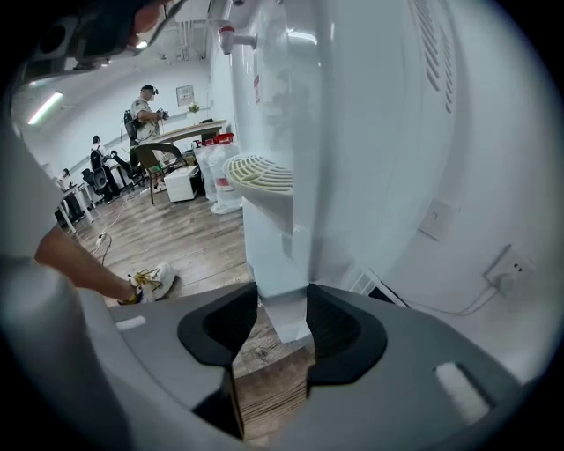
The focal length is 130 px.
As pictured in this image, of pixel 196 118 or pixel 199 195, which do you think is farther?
pixel 196 118

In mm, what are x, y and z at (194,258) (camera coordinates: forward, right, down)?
(570, -435, 192)

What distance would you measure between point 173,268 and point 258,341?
520 mm

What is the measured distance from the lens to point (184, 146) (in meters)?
2.730

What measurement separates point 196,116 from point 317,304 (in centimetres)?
436.5

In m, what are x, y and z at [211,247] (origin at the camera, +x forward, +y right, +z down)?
(0.630, -0.371, 0.147)

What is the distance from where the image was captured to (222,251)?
0.609 metres

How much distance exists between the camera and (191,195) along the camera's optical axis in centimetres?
110.0

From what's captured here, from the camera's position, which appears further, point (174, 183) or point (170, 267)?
point (174, 183)

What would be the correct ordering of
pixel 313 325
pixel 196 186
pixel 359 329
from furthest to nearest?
pixel 196 186, pixel 313 325, pixel 359 329

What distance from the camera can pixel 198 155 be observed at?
90.0 centimetres

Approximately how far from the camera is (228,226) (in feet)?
2.524

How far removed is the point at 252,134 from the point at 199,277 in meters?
0.572

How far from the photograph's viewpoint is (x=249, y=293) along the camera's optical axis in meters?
0.085

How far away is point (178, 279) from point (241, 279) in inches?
11.86

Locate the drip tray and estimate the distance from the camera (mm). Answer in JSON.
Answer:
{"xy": [260, 175], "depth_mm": 121}

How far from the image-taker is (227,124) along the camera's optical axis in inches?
57.98

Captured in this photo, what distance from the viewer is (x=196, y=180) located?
1172mm
